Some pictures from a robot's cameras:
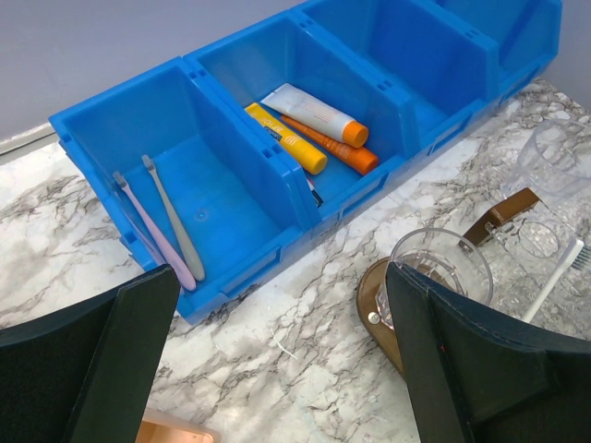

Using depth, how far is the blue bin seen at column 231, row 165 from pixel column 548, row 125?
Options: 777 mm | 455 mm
455 mm
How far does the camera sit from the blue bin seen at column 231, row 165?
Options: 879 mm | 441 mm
441 mm
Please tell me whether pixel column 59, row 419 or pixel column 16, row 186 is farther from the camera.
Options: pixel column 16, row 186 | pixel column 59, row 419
pixel column 16, row 186
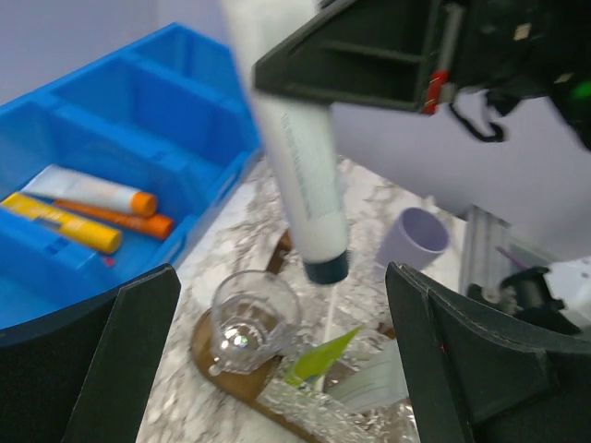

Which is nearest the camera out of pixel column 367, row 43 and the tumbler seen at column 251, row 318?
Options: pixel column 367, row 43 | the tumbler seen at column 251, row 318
pixel column 367, row 43
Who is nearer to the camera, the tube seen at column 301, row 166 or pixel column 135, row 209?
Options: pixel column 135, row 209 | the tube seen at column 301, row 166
the tube seen at column 301, row 166
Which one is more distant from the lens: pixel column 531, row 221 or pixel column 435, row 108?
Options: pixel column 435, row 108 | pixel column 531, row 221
pixel column 531, row 221
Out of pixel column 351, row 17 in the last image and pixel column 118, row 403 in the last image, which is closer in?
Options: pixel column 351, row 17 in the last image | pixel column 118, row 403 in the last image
pixel column 118, row 403 in the last image
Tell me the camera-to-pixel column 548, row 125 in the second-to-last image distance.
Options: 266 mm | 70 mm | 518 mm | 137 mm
518 mm
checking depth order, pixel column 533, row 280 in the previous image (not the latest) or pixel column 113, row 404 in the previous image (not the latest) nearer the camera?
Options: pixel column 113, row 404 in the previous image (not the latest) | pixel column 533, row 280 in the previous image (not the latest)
pixel column 113, row 404 in the previous image (not the latest)
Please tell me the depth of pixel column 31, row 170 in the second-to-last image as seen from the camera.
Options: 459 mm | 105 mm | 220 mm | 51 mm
459 mm
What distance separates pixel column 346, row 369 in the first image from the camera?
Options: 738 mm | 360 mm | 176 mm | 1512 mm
360 mm
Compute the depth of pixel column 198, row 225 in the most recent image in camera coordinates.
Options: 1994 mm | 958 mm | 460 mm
460 mm
